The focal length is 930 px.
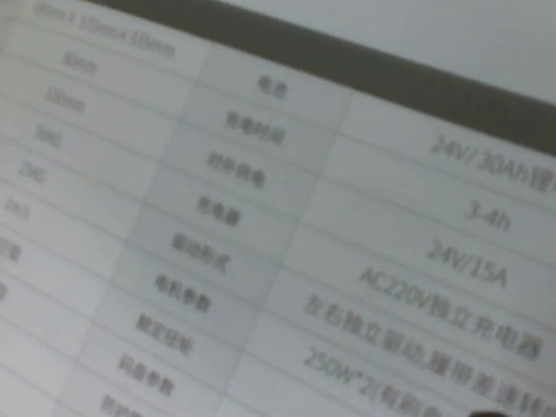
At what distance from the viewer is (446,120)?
0.150 m

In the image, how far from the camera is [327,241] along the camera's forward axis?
155 mm

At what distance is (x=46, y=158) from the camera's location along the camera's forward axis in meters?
0.187

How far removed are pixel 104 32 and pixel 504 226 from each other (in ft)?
0.295

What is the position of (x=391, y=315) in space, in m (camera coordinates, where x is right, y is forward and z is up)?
(0.018, 0.148, -0.017)

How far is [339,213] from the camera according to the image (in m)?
0.155

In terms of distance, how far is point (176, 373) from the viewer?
163 millimetres

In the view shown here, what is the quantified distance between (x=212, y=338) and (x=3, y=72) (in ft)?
0.261

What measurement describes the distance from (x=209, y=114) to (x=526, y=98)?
0.057m

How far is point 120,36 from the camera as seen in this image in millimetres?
184

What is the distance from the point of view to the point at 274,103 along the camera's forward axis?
0.164 meters

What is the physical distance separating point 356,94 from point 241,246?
0.033 metres

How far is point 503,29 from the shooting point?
0.148m

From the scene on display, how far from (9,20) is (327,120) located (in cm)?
8.4

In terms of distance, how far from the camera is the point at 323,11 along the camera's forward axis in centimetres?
16.3

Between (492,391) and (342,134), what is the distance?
1.93 inches

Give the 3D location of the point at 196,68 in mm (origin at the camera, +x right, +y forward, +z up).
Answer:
(-15, 173, 26)

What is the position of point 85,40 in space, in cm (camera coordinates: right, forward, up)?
(-3.9, 18.8, 3.4)
